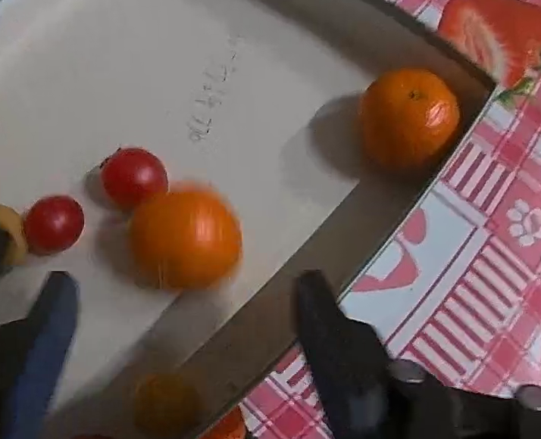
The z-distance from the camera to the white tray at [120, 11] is 21.1 centimetres.
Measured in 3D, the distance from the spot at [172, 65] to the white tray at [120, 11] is 5.0 centimetres.
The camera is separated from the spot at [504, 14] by 20.6 centimetres.
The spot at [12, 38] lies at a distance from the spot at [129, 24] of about 6.7 centimetres.
